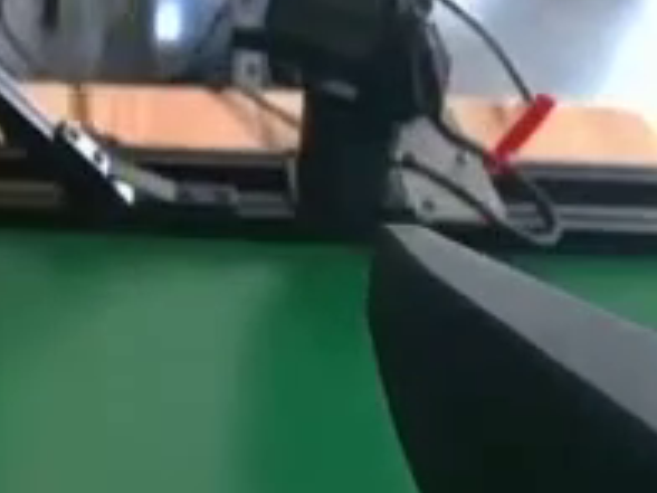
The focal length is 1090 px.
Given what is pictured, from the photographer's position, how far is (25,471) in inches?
18.48

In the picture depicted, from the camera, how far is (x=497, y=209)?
0.643m

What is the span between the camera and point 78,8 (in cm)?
249.1

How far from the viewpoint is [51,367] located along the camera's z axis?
524mm

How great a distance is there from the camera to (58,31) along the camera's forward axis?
2.391 m

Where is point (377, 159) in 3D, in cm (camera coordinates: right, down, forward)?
(2.4, -4.9, 62.5)

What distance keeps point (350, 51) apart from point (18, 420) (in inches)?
9.68

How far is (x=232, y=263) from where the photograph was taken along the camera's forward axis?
615 mm

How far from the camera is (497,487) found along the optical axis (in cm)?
9.4

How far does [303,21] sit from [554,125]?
274 millimetres

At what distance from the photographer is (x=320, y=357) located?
1.838 ft

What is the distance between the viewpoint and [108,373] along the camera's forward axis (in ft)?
1.727

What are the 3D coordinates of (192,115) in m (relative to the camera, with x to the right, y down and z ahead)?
(-0.091, -0.087, 0.737)

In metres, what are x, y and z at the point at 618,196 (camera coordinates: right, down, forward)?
(0.163, -0.032, 0.700)

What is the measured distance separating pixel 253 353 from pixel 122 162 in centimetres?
15.1

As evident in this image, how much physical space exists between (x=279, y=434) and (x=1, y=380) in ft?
0.431

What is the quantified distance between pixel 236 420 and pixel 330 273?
5.08 inches
